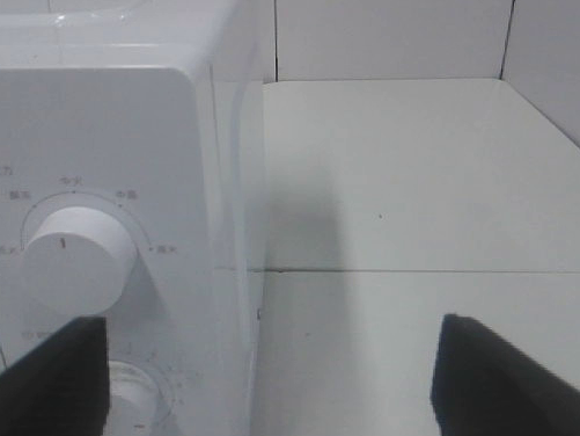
Would the point at 298,237 be farther from the viewpoint than the white tiled wall located at 384,9? Answer: No
Can you see whether the point at 287,285 or the point at 114,434 is farther from the camera? Answer: The point at 287,285
Who's closer to the camera, the point at 487,393 or the point at 574,327? Answer: The point at 487,393
Guess how far the point at 541,181 is from the lens. Roughly is fine. Write numbers in words. Answer: Sixty-eight centimetres
Camera distance of the point at 81,364? Roughly is fine. Write numbers in words. Answer: Ten centimetres
